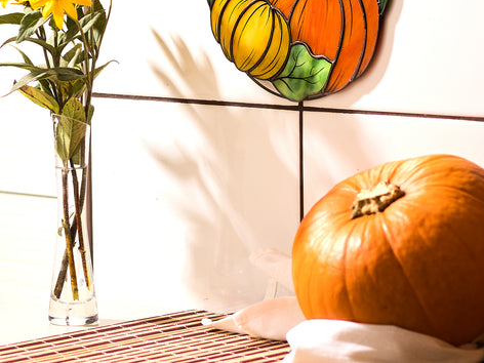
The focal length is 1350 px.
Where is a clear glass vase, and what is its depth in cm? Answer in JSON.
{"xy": [72, 228], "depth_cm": 138.0}
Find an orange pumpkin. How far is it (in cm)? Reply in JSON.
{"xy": [411, 249], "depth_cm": 118.0}
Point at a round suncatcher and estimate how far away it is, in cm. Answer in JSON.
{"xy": [298, 10], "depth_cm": 136.3}
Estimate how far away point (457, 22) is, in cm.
131.0
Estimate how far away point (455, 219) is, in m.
1.185
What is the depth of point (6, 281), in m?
1.545
